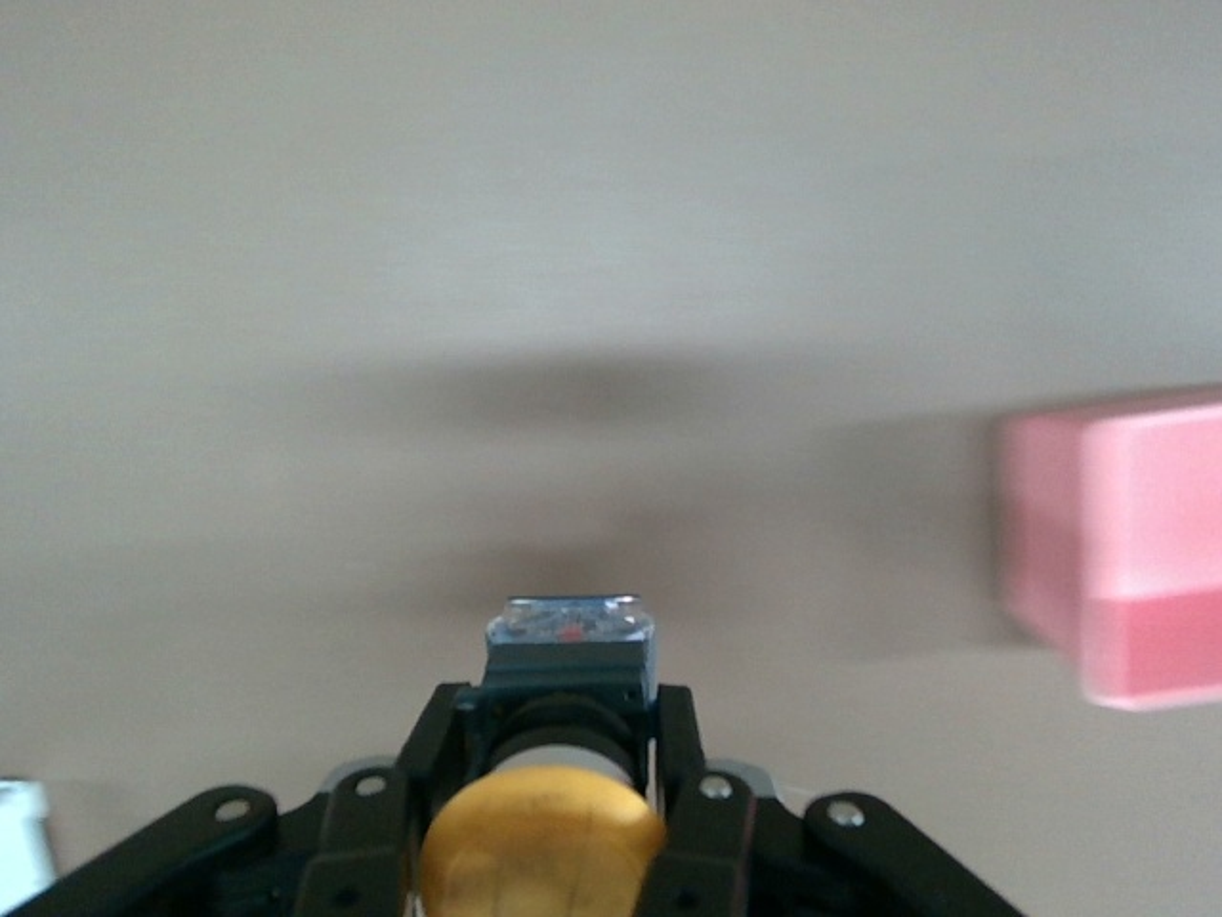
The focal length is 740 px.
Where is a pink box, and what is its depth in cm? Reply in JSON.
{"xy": [1138, 577], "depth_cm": 33.5}
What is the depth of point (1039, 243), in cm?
30.8
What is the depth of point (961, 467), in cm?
32.3
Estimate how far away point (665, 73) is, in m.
0.290
